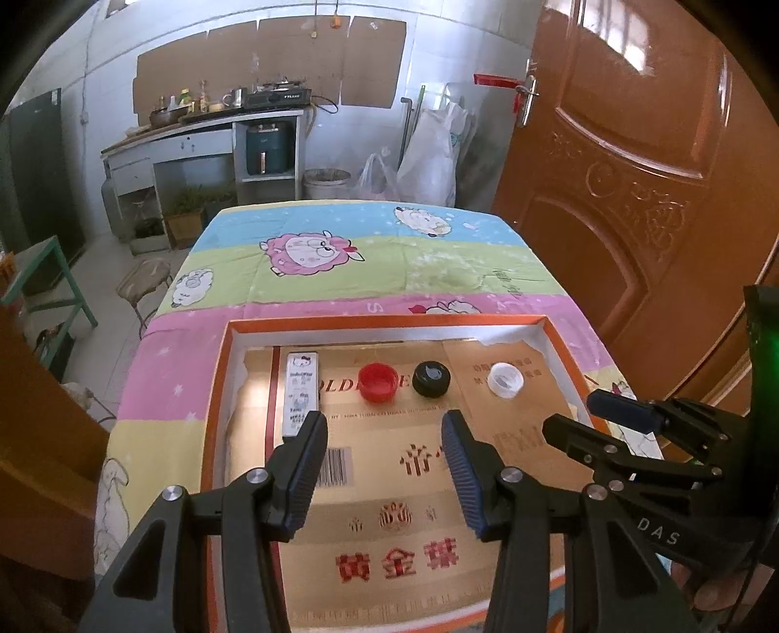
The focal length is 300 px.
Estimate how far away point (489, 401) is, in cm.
23.2
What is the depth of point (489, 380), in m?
0.241
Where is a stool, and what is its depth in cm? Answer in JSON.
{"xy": [150, 273], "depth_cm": 86.2}
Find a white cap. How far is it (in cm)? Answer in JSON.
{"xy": [504, 379], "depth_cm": 23.6}
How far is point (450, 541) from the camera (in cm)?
15.8
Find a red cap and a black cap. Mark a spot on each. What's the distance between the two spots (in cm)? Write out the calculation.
Red cap: pixel (377, 379), depth ≈ 22.8 cm
Black cap: pixel (431, 379), depth ≈ 22.8 cm
Difference in the image plane ≈ 4.2 cm
Depth difference = 22.8 - 22.8 = 0.0 cm
Straight-line distance = sqrt(difference in the image plane^2 + depth difference^2) = sqrt(4.2^2 + 0.0^2) = 4.2 cm
